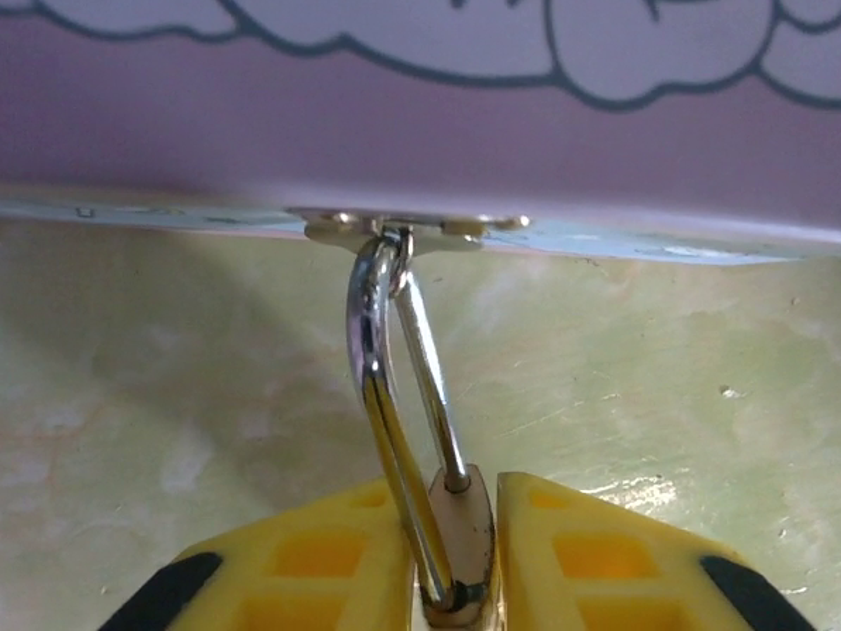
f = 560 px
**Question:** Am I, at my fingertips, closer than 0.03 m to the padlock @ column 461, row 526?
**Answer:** Yes

